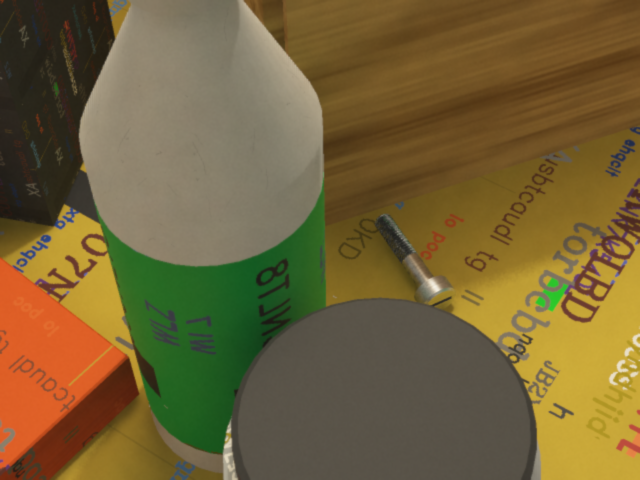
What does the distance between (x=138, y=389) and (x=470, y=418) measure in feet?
0.56

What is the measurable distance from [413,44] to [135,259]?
152mm

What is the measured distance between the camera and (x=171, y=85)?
0.919ft

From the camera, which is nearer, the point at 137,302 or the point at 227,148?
the point at 227,148

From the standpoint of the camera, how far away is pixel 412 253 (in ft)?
1.51

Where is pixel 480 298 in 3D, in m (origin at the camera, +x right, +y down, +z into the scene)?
(0.064, 0.024, 0.460)

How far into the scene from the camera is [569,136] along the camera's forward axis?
0.50 metres

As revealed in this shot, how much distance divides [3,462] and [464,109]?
0.724ft

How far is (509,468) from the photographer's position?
0.29 m

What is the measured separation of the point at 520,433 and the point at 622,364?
153 millimetres

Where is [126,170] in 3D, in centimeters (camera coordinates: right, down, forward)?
(-5.0, -1.8, 29.6)

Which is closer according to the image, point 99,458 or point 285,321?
point 285,321

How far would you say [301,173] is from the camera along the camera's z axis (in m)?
0.30

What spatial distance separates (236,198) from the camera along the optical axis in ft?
0.97

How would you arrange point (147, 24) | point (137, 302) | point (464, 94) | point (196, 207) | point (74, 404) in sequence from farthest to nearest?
point (464, 94) > point (74, 404) > point (137, 302) > point (196, 207) > point (147, 24)

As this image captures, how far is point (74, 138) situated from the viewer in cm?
49.1

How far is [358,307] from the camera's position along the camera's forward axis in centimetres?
32.6
